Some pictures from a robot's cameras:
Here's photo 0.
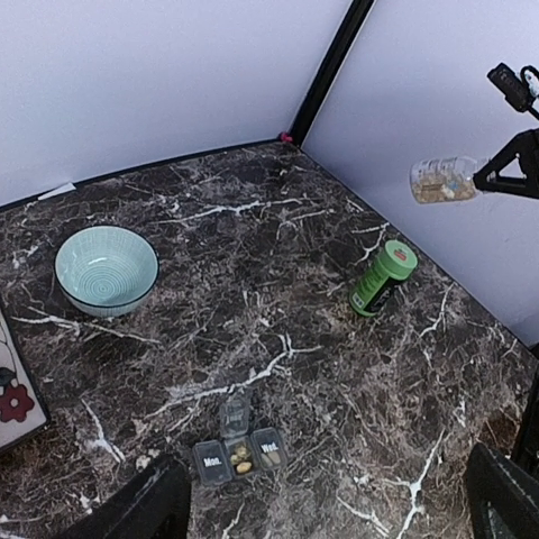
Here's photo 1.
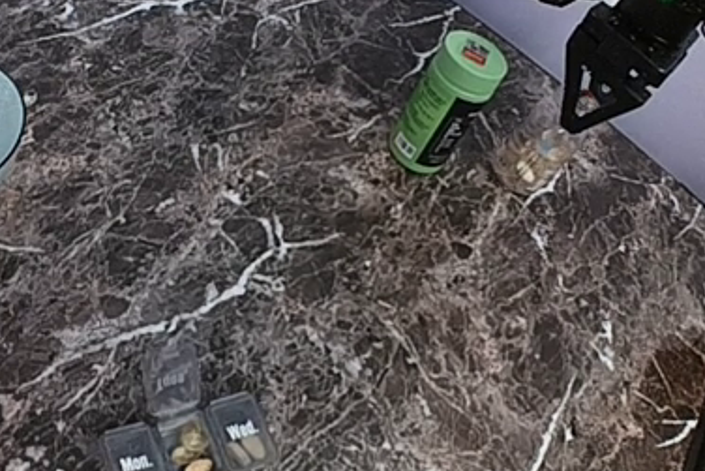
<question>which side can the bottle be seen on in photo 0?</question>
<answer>right</answer>
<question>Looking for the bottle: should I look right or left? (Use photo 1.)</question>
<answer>right</answer>
